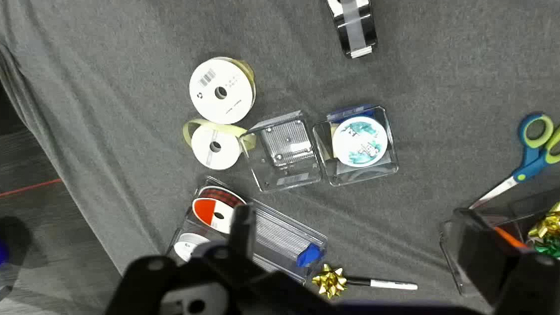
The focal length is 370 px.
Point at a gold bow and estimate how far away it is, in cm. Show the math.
Position in the image: (331, 280)
Opposite edges: (321, 272), (343, 290)
Span in the image = √((343 - 321)² + (290 - 272)²) = 28 px
Real span ≈ 5.6 cm
Depth = focal length · real span / span in the image = 370 · 5.6 / 28 = 74.0 cm
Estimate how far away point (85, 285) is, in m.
2.027
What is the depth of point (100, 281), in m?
1.990
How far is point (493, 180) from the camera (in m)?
0.582
